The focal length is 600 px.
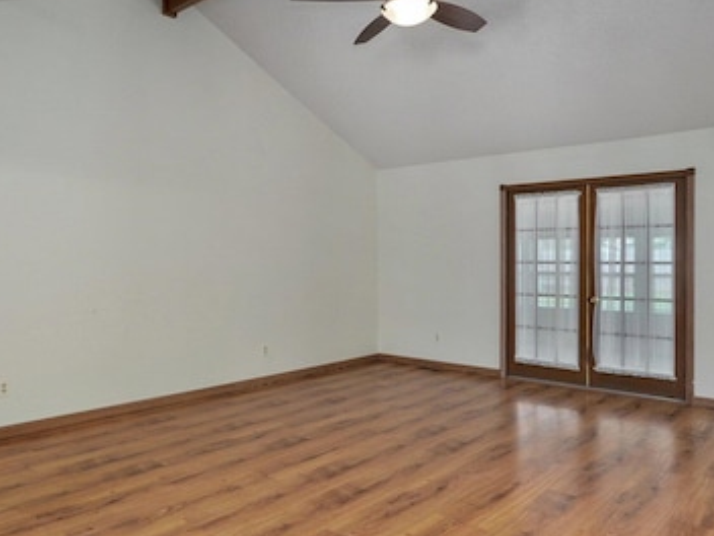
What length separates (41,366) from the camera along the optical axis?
14.0 ft

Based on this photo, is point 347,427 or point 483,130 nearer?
point 347,427

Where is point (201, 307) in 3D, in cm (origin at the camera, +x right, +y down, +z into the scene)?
(-148, 38, 550)

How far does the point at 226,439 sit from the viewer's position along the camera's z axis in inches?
168

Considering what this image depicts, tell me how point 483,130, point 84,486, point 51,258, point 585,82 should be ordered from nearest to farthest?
point 84,486, point 51,258, point 585,82, point 483,130

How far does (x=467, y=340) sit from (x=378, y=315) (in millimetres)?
1223

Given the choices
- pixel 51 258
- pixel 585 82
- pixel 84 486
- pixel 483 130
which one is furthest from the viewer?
pixel 483 130

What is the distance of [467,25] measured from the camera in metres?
3.88

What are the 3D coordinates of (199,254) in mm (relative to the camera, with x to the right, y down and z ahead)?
(-1501, -122, 5491)

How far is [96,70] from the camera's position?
4.63 metres

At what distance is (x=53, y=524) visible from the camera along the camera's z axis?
2779mm

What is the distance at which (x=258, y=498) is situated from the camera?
323 centimetres

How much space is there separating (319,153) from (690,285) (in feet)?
12.8

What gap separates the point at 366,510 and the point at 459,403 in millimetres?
2625

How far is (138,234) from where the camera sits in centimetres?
496

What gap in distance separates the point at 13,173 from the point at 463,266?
15.9ft

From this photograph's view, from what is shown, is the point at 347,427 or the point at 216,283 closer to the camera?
the point at 347,427

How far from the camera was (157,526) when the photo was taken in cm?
282

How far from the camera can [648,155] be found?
6.07 meters

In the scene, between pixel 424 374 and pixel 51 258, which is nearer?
pixel 51 258

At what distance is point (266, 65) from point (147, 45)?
1449 millimetres

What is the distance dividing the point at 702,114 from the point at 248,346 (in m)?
4.60

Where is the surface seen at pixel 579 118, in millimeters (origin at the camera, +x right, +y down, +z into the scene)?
(2054, -1408, 5972)
